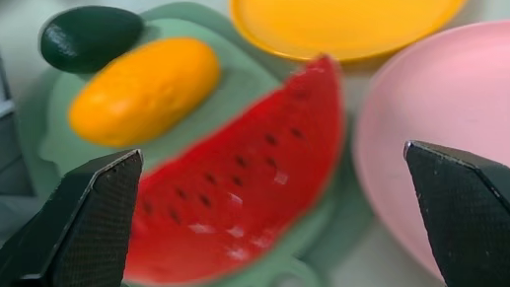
**Question:** If this photo were mirrored horizontally, would the avocado appear to the left or right of the red watermelon wedge?
**Answer:** right

**Question:** With only rightward moves allowed in the camera's view, which of the avocado or the red watermelon wedge should be moved to close the gap between them?
**Answer:** the avocado

**Question:** Dragging the yellow mango to the left in the image: away from the centre or toward the centre?
**Answer:** away from the centre

